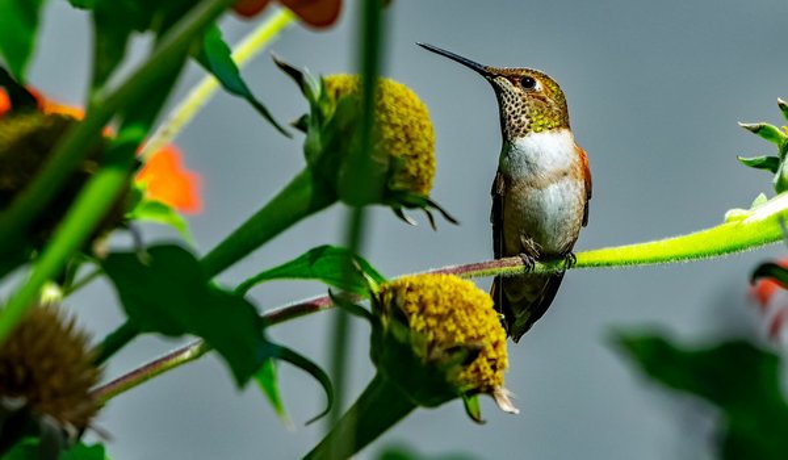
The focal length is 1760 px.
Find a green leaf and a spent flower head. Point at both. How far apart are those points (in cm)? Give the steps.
Green leaf: pixel (188, 305), depth ~ 37.0 cm
Spent flower head: pixel (388, 145), depth ~ 47.3 cm
Difference in the image plane ~ 5.7 cm
Depth difference = 47.3 - 37.0 = 10.3 cm
Distance = sqrt(difference in the image plane**2 + depth difference**2) = sqrt(5.7**2 + 10.3**2) = 11.8 cm
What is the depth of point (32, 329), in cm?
38.6
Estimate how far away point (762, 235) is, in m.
0.491
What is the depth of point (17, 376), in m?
0.376
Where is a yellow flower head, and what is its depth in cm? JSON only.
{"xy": [452, 325], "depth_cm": 45.4}
